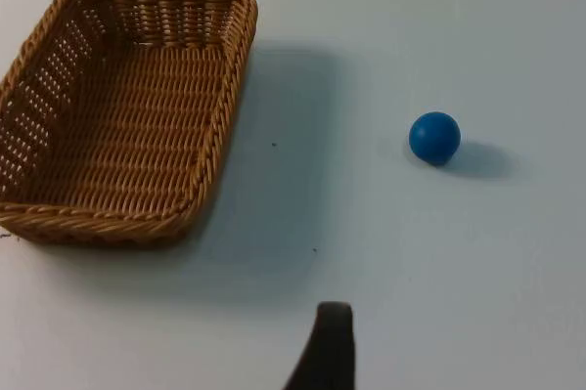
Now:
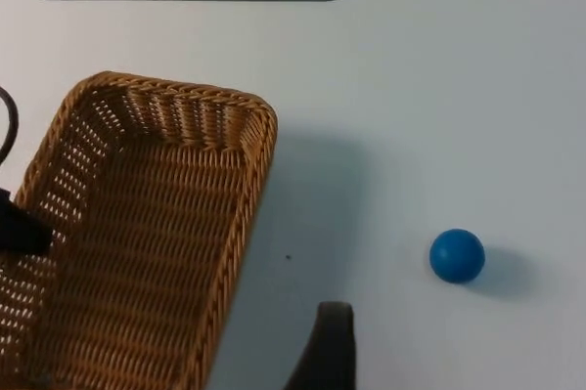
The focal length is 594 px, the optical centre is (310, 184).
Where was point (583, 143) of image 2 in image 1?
[549, 70]
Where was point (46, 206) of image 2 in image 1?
[40, 79]
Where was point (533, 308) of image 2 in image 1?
[507, 187]
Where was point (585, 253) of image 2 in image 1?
[554, 147]
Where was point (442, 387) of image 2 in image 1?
[420, 246]
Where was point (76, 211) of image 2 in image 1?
[66, 96]
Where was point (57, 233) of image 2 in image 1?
[49, 106]
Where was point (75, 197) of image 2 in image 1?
[65, 83]
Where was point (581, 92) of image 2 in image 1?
[546, 35]
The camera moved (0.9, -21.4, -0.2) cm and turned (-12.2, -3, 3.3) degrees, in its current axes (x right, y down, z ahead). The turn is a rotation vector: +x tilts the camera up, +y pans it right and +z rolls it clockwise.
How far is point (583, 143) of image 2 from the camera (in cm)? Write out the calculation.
In image 1: (549, 70)
Lens distortion: small
With the camera's turn undone = (549, 70) rotated by (12.2, 3, -3.3) degrees = (593, -90)
Disparity in y = -90 - 143 = -233 px
Pixels from centre = -90 - 184 = -274 px
Depth = (focal length × move down - pixels from centre × move ahead) / disparity = (594 × (-21.4) - (-274) × (-0.2)) / (-233) = (-12711.6 - 54.8) / (-233) = -12766.4 / (-233) = 54.8 cm
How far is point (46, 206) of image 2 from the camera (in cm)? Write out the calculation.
In image 1: (40, 79)
Lens distortion: small
With the camera's turn undone = (40, 79) rotated by (12.2, 3, -3.3) degrees = (53, -39)
Disparity in y = -39 - 206 = -245 px
Pixels from centre = -39 - 184 = -223 px
Depth = (focal length × move down - pixels from centre × move ahead) / disparity = (594 × (-21.4) - (-223) × (-0.2)) / (-245) = (-12711.6 - 44.6) / (-245) = -12756.2 / (-245) = 52.1 cm
